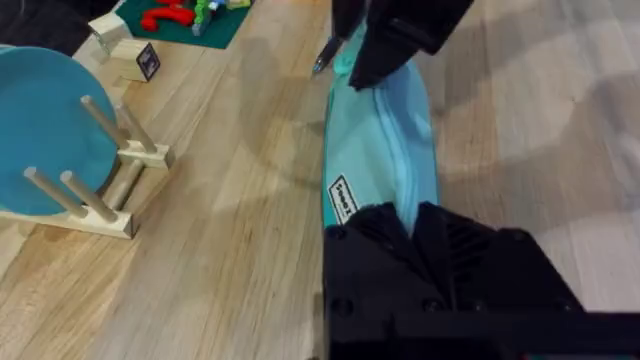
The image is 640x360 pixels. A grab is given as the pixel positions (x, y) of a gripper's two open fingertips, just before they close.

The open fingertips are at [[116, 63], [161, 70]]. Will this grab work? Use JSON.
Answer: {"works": true}

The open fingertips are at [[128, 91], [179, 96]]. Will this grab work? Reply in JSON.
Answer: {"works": false, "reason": "misses"}

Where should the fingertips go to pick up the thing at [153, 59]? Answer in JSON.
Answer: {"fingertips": [[123, 89], [155, 46]]}

